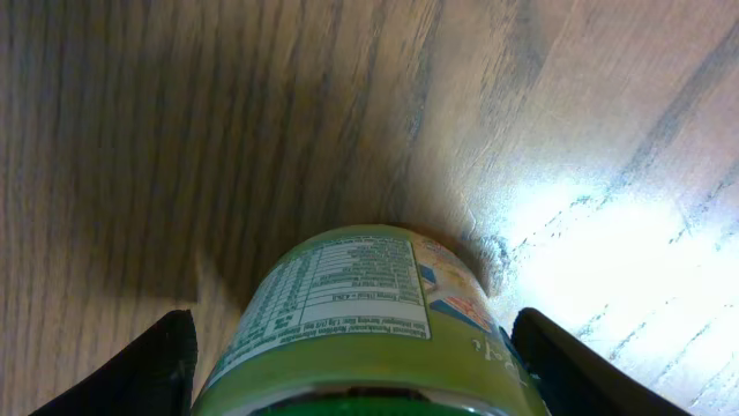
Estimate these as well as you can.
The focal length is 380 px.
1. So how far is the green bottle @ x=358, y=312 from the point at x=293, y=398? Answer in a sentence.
The 3D distance between the green bottle @ x=358, y=312 and the point at x=293, y=398 comes to 18mm.
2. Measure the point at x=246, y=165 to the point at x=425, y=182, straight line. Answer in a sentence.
A straight line from the point at x=246, y=165 to the point at x=425, y=182 would be 48mm long.
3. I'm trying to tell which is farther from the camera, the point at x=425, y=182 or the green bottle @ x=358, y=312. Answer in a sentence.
Depth comparison of the point at x=425, y=182 and the green bottle @ x=358, y=312: the farther is the point at x=425, y=182.
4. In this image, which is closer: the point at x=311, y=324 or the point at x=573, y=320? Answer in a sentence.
In the depth comparison of the point at x=311, y=324 and the point at x=573, y=320, the closer one is the point at x=311, y=324.
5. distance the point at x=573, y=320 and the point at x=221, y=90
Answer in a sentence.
Between the point at x=573, y=320 and the point at x=221, y=90, the distance is 118mm.
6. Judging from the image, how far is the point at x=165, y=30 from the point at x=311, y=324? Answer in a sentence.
Measured in 3D, the distance from the point at x=165, y=30 to the point at x=311, y=324 is 78mm.
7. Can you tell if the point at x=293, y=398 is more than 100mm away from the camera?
no
